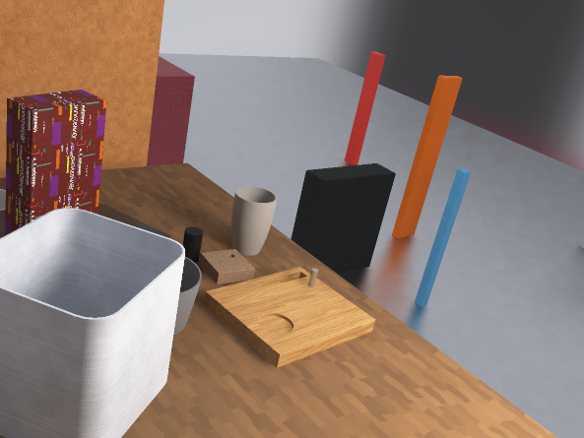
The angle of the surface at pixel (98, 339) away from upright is 0 deg.
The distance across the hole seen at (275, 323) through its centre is 4.9 cm.
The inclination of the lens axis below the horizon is 24 deg.
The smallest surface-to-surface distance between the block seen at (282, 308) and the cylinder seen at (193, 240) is 10.1 cm.
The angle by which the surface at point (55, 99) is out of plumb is 90 deg.
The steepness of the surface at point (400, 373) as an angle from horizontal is 0 deg.
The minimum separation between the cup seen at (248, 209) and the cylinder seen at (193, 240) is 6.2 cm.
